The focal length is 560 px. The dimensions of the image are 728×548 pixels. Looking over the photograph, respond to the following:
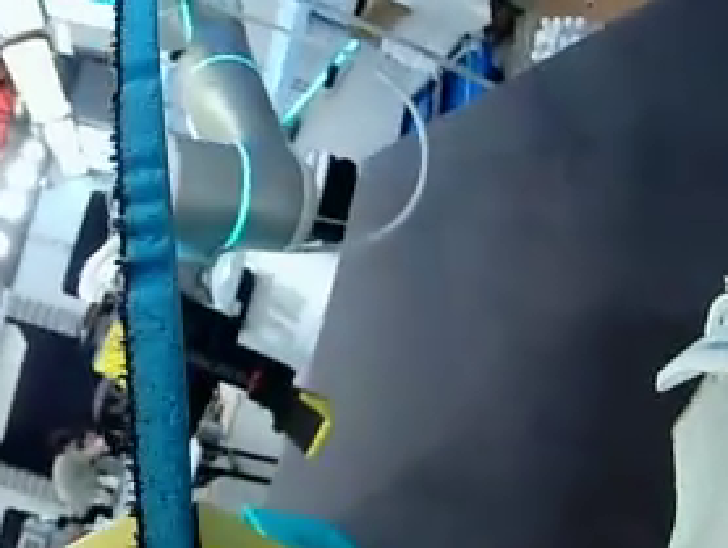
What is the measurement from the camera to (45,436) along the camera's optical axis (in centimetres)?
530.4

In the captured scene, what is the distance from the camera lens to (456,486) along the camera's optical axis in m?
0.568

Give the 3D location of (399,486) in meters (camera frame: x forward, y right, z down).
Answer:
(0.663, 0.056, 0.260)

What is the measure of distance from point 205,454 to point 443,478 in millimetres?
1802

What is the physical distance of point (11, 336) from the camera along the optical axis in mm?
5215

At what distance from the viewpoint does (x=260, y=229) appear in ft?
1.640

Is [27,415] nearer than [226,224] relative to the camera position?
No

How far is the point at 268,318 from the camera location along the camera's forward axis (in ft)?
13.168

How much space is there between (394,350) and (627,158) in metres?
0.440

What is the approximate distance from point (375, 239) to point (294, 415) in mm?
708

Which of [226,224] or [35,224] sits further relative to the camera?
[35,224]

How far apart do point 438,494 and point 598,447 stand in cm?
22.6

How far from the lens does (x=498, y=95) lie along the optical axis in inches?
28.42

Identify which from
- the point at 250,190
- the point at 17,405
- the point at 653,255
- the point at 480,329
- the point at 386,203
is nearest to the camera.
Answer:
the point at 653,255

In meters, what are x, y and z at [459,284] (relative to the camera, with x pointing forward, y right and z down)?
(0.701, 0.123, 0.012)

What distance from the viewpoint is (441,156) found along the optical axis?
0.838m

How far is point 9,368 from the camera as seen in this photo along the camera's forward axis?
517.6 cm

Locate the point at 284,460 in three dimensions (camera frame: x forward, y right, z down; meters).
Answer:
(1.034, -0.143, 0.362)

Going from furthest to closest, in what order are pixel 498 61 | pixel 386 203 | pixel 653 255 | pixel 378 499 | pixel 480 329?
1. pixel 498 61
2. pixel 386 203
3. pixel 378 499
4. pixel 480 329
5. pixel 653 255

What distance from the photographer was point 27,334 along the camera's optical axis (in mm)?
5294

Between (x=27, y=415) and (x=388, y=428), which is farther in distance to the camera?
(x=27, y=415)

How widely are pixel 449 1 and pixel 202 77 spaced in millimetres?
1685

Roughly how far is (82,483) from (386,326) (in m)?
3.941
